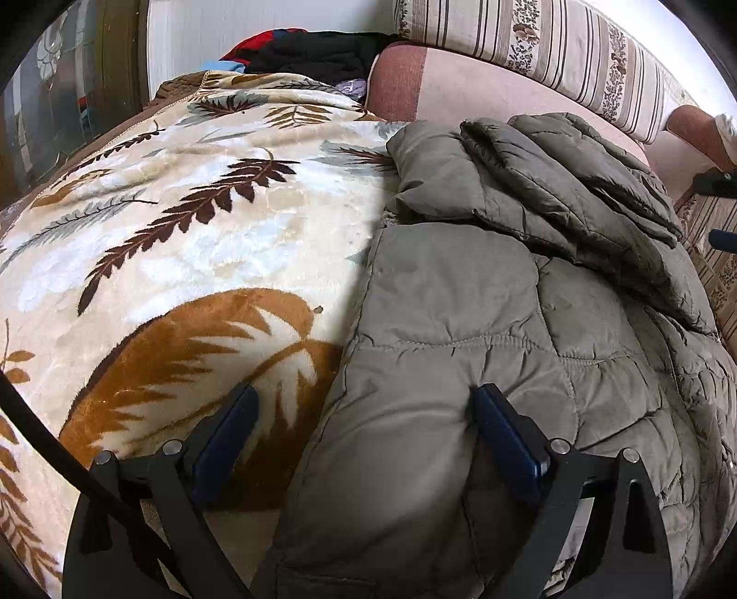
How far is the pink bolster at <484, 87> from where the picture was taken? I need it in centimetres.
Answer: 39.1 cm
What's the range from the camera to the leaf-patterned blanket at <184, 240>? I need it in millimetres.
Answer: 159 mm
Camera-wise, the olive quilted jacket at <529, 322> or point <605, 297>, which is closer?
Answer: The olive quilted jacket at <529, 322>
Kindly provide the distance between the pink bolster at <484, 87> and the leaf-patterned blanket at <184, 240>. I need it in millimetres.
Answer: 570 mm
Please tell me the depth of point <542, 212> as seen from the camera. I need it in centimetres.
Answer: 15.1 cm
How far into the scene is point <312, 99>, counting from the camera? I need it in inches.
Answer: 15.8 in
